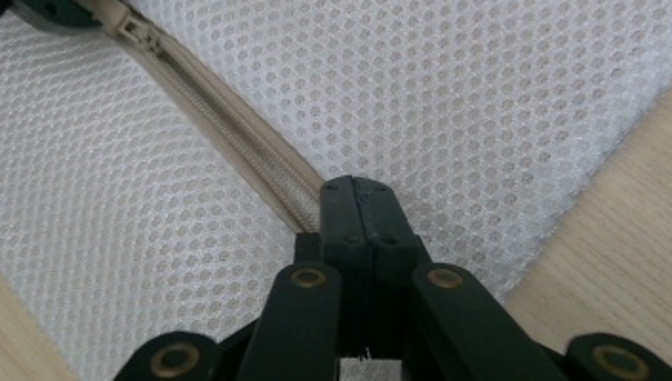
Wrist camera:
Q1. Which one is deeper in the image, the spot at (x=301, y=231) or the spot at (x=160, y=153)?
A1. The spot at (x=160, y=153).

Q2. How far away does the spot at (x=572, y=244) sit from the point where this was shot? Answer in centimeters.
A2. 10.5cm.

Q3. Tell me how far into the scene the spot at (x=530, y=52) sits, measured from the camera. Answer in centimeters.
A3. 11.1cm.

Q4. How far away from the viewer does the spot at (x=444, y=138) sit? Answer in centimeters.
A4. 11.1cm.

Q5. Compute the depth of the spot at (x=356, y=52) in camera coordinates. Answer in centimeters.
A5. 11.7cm.

